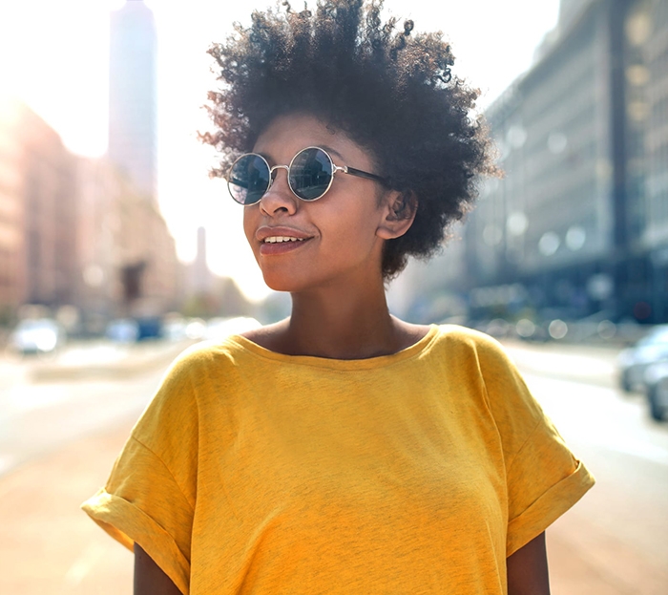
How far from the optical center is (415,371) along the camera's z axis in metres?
1.74

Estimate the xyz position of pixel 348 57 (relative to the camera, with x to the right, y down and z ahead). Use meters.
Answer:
(0.04, -0.60, 1.96)

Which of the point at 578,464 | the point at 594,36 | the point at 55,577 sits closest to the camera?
the point at 578,464

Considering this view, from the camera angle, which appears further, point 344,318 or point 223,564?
point 344,318

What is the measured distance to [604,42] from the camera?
176ft

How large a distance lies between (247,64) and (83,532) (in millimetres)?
4711

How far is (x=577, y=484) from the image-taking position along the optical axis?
176 centimetres

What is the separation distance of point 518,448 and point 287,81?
1033 millimetres

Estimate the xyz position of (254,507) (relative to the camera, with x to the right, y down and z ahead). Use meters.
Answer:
(-0.15, 0.40, 1.50)

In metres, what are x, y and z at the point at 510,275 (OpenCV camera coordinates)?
(16.48, -2.05, 73.44)

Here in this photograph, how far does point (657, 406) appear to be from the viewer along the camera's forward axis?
39.1 feet

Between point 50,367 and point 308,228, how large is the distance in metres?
21.9

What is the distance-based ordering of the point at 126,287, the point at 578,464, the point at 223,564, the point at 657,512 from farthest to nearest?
the point at 126,287 → the point at 657,512 → the point at 578,464 → the point at 223,564

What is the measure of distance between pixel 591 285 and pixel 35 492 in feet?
170

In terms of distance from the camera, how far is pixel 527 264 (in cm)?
6825

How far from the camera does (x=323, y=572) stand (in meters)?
1.49

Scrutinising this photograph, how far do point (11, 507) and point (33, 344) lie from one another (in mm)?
32854

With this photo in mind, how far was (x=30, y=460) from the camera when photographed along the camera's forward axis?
8.80 meters

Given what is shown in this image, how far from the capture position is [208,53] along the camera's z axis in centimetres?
215

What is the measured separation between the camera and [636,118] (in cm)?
5153

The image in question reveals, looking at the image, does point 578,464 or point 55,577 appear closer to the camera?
point 578,464

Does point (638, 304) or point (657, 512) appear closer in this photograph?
point (657, 512)

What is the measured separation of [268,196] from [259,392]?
463 mm
